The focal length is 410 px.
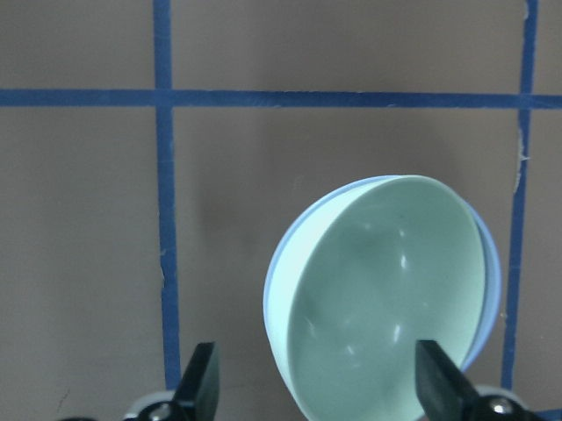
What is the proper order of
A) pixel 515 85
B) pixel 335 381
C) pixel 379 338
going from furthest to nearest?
pixel 515 85 → pixel 379 338 → pixel 335 381

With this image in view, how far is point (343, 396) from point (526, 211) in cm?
18.6

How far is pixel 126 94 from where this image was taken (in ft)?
0.797

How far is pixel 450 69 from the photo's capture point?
0.271 meters

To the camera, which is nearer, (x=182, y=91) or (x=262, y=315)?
(x=182, y=91)

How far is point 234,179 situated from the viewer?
0.258m

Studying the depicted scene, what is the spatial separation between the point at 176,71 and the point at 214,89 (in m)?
0.025

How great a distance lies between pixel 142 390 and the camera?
266 millimetres

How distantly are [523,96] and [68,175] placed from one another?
0.303 meters

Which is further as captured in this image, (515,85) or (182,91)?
(515,85)

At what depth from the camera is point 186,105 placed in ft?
0.817

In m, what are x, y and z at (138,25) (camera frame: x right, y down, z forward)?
(-0.085, -0.110, 0.240)

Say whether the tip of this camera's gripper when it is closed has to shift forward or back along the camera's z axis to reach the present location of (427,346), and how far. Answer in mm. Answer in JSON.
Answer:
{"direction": "back", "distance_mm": 21}

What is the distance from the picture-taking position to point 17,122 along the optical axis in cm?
23.6

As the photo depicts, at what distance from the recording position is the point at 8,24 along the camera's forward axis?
23.0 centimetres

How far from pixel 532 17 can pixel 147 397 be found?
0.364 meters

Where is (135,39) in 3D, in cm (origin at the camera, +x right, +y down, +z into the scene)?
(-8.7, -10.2, 24.0)

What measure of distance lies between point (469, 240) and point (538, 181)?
0.105m

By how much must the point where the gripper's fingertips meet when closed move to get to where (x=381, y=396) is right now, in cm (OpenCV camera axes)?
(4.4, 4.9, 7.5)

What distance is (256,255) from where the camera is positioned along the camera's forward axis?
0.266 m

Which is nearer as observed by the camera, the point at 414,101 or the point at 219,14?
the point at 219,14

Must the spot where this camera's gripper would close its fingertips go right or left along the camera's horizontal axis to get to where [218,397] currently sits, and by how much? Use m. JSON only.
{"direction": "left", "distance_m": 0.031}

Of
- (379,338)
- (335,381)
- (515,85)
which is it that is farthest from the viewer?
(515,85)

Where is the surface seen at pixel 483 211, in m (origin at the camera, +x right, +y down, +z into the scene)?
(0.141, 0.000, 0.287)

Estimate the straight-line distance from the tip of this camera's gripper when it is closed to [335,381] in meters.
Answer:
0.087

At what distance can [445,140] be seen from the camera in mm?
276

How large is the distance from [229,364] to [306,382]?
7.0cm
